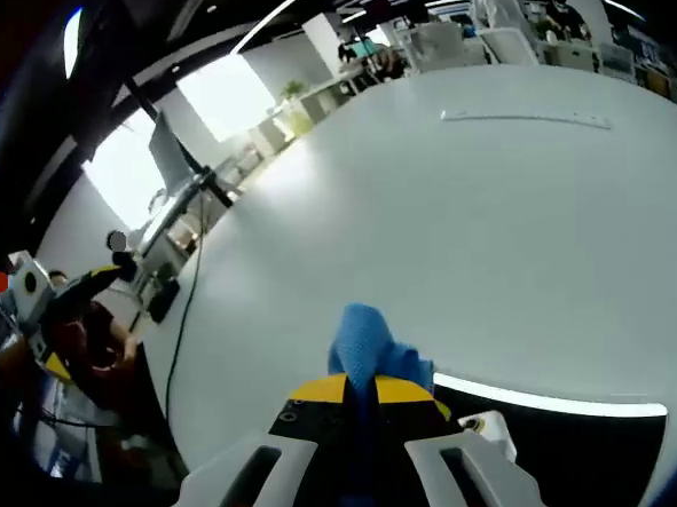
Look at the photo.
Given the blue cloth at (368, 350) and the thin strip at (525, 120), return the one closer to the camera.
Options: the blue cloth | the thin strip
the blue cloth
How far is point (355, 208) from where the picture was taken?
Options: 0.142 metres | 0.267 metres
0.267 metres
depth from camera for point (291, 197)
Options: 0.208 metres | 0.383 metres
0.383 metres
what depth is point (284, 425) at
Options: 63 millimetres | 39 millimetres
63 millimetres
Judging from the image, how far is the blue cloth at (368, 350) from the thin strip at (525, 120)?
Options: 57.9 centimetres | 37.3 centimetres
37.3 centimetres
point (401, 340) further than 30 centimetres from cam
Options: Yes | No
No
